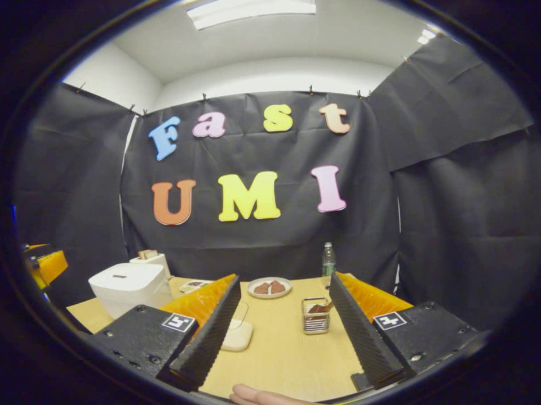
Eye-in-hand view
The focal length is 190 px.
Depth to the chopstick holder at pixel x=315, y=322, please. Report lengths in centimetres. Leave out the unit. 38.2
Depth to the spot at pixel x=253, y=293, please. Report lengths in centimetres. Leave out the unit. 67.3
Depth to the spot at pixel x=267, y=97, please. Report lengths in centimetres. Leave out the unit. 112.8
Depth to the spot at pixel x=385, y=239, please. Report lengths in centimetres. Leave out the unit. 92.6
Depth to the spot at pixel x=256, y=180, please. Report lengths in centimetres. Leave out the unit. 104.7
